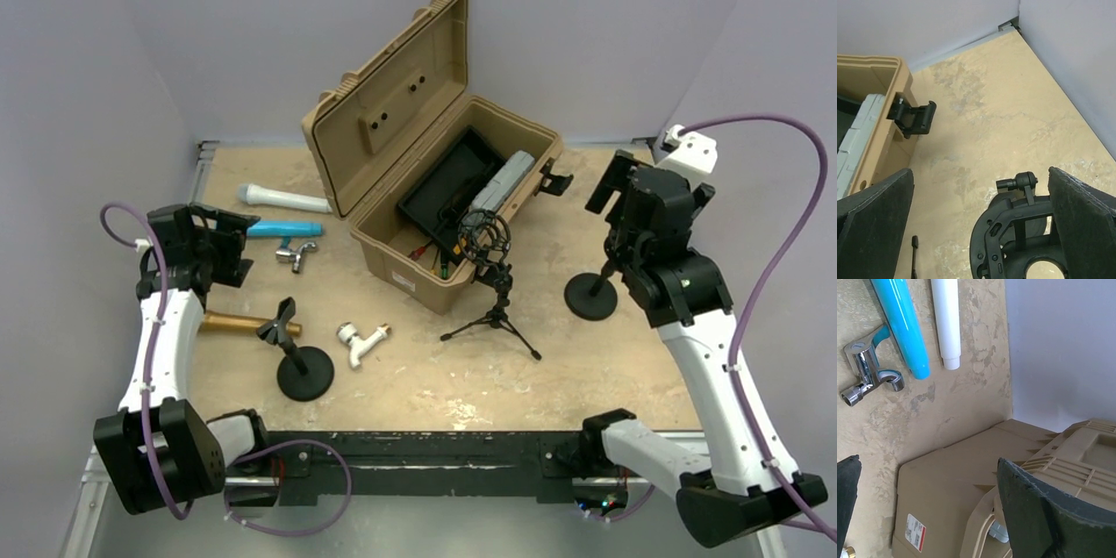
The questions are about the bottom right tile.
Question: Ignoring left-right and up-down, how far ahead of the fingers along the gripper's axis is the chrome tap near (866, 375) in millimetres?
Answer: 140 mm.

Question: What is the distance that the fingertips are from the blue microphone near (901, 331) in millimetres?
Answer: 192 mm.

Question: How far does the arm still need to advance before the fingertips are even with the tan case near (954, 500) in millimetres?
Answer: 59 mm.

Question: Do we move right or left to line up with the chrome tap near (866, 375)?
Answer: Left.

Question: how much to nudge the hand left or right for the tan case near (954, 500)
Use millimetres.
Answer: Right 23 mm.

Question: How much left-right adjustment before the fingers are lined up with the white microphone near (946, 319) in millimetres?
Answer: Right 14 mm.

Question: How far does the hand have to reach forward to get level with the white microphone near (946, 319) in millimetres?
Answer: 246 mm.

